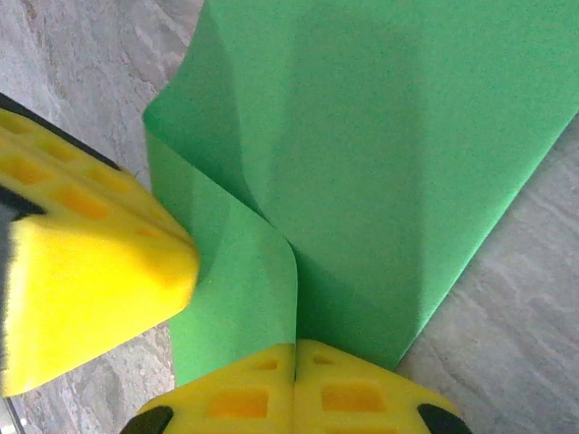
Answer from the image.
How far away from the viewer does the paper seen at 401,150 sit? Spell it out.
eight centimetres
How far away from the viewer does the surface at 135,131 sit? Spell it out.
fourteen centimetres
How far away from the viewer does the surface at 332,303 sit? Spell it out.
nine centimetres
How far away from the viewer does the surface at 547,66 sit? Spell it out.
six centimetres
